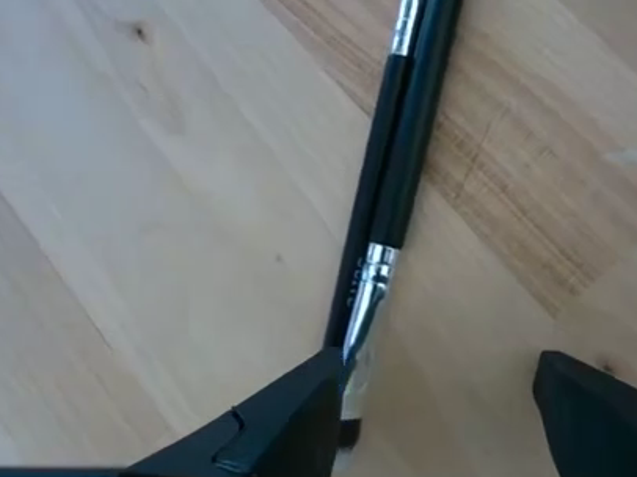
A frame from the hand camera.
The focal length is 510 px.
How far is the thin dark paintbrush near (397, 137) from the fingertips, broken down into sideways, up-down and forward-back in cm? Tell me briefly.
0.9cm to the left, 4.7cm up and 1.7cm forward to reach the thin dark paintbrush near (397, 137).
